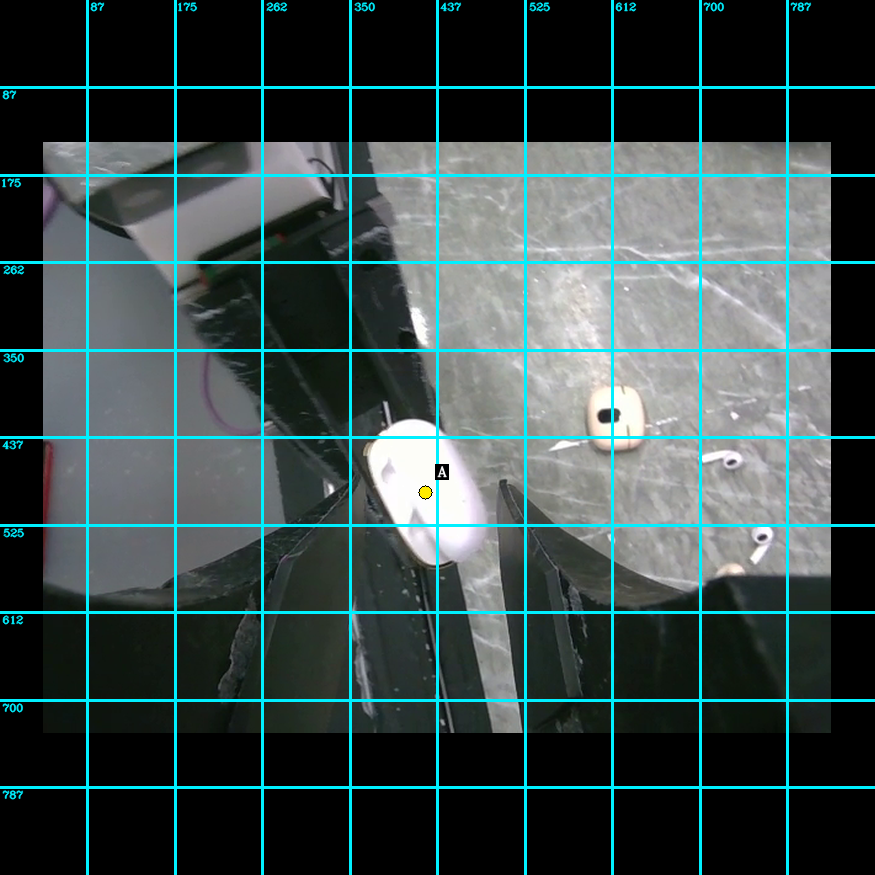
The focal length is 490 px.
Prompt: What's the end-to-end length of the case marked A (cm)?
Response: 6 cm

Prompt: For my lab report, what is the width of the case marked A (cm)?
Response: 3 cm

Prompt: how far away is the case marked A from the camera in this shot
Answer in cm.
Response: 17 cm

